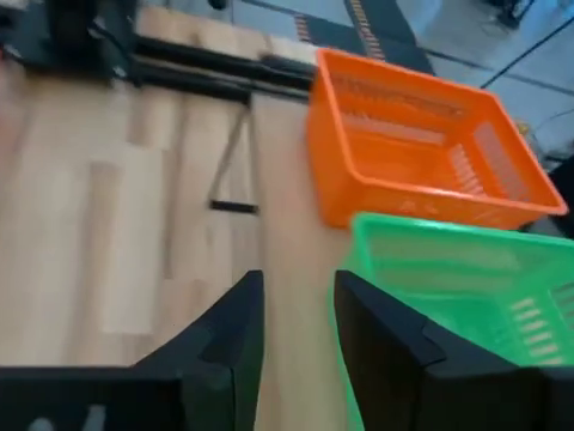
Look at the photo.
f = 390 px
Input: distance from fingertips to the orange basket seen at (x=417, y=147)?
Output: about 26 centimeters
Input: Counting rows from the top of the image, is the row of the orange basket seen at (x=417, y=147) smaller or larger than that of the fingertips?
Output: smaller
